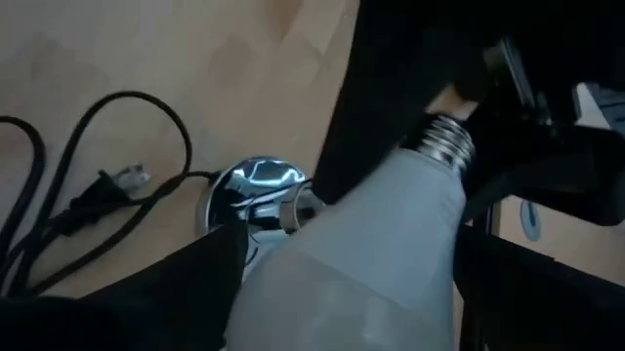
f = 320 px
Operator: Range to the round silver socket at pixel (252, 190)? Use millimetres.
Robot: About 248 mm from the camera.
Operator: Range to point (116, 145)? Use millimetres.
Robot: About 201 mm from the camera.
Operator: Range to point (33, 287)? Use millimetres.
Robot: About 165 mm from the camera.
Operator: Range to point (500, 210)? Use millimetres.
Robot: About 498 mm from the camera.
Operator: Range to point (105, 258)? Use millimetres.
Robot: About 186 mm from the camera.
